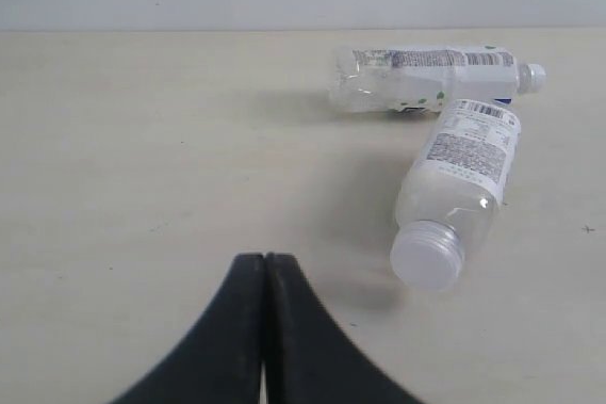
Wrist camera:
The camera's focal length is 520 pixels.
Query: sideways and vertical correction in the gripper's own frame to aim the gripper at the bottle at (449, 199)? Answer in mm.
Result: right 114 and down 71
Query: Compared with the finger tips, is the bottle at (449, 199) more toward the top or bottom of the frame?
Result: top
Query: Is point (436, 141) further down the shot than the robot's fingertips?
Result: no
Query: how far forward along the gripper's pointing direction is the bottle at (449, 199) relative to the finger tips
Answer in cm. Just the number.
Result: 19.6
